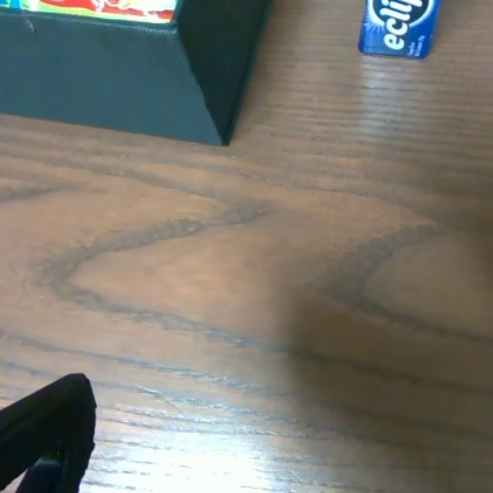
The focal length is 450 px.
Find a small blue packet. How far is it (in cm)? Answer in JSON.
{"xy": [399, 22], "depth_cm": 22.4}
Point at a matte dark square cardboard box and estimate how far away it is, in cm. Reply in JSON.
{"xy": [140, 77], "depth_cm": 18.9}
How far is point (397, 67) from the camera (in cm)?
24.0
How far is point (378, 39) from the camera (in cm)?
23.5
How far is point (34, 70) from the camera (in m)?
0.200
